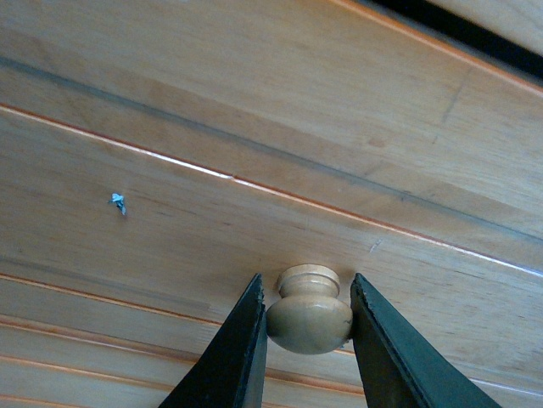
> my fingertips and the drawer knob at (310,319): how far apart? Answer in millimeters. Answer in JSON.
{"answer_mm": 16}
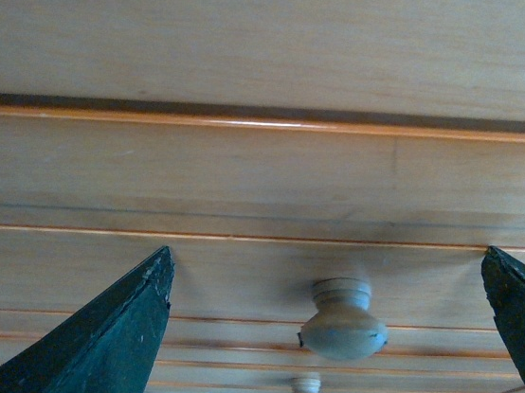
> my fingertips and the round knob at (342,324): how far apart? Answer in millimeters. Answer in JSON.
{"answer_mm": 22}
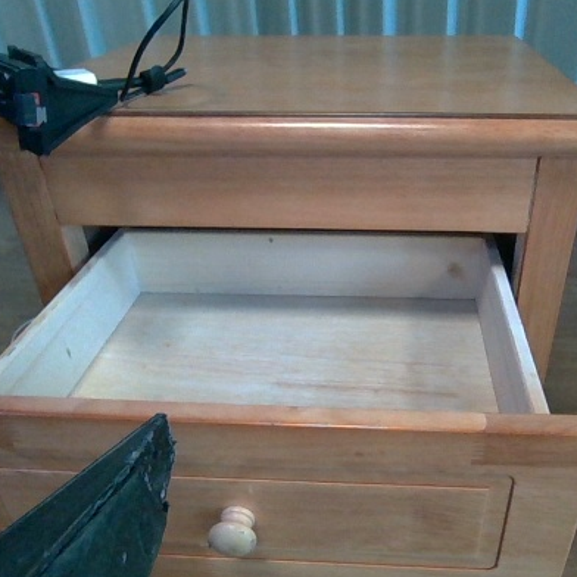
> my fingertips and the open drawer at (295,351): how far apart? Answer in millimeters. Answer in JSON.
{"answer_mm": 409}
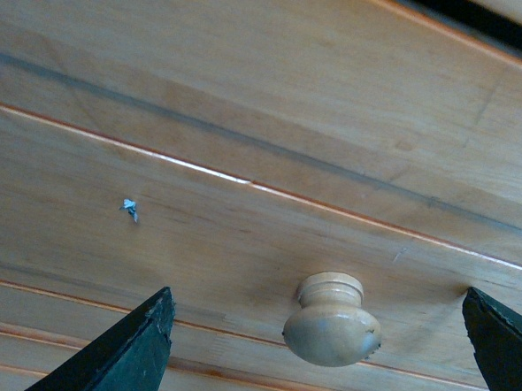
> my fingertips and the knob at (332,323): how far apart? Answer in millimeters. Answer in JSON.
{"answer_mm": 15}
